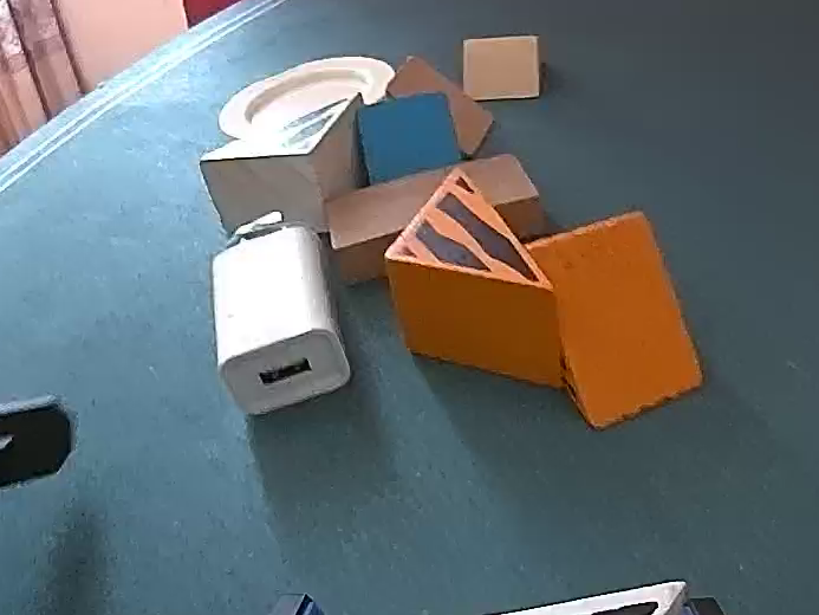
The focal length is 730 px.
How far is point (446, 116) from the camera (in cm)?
21.8
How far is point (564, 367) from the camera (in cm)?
16.1
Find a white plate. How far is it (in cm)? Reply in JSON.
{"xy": [265, 107], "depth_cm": 25.1}
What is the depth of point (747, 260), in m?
0.190
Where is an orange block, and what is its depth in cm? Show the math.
Location: (619, 315)
Opposite edges: (582, 227), (645, 409)
Size in the image = √((645 − 582)² + (409 − 227)²) = 193 px
Physical size ≈ 4.3 cm
Depth = focal length × physical size ÷ size in the image = 730 × 4.3 ÷ 193 = 16.3 cm
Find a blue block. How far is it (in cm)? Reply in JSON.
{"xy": [403, 133], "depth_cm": 21.9}
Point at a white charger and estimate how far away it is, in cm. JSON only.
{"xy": [278, 336], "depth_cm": 15.9}
